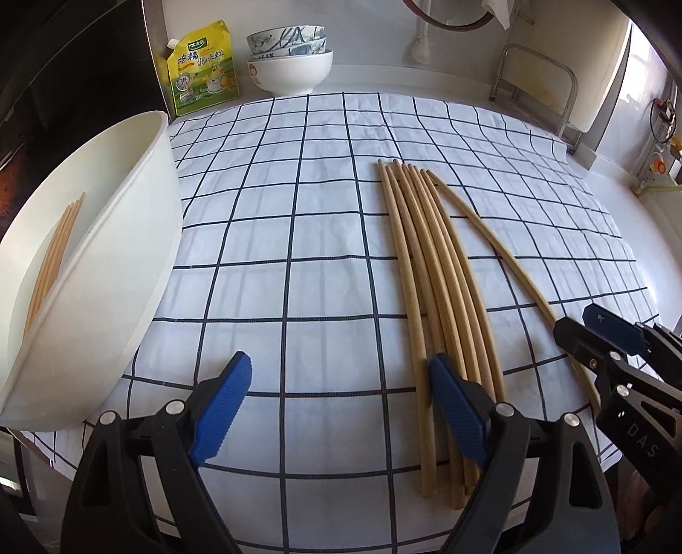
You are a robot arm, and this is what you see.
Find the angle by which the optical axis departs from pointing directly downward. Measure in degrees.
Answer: 34°
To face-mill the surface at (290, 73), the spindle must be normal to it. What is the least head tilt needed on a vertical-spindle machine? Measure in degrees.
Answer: 70°
